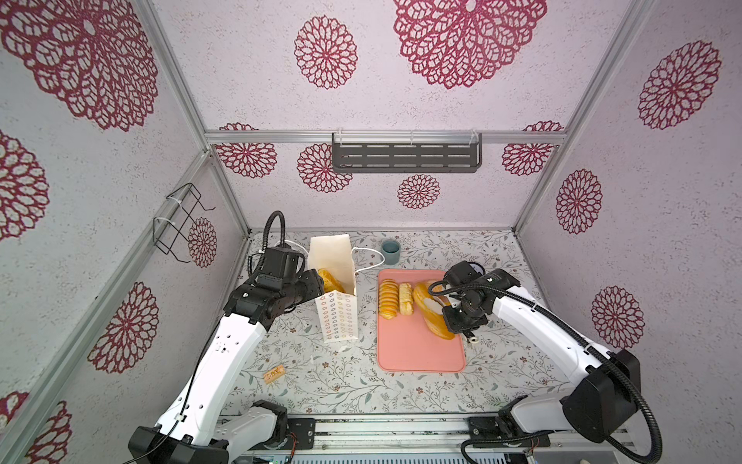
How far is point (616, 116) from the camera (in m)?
0.785
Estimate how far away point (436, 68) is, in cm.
81.1
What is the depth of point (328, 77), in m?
0.830
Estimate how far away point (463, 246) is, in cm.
119.0
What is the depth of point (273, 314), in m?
0.508
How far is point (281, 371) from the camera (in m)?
0.846
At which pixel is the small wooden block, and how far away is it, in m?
(279, 371), 0.846 m
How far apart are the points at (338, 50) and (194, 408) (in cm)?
86.9
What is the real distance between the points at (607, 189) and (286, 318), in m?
1.053
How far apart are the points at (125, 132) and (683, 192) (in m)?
1.247
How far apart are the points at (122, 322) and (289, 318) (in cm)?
43.8
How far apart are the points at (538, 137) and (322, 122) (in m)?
0.717
